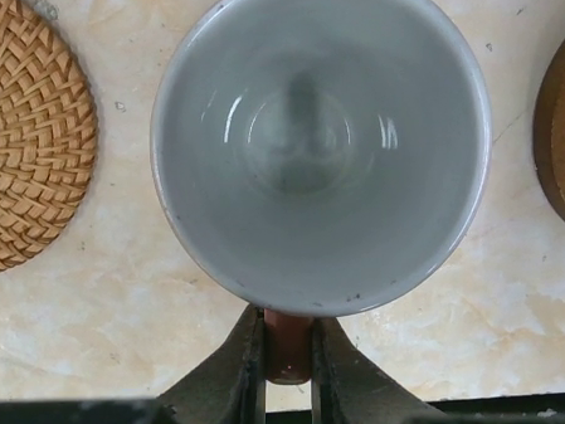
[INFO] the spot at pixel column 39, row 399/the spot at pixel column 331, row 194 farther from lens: spot at pixel column 39, row 399
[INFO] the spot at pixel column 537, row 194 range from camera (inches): 8.2
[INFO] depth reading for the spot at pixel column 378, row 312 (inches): 8.3
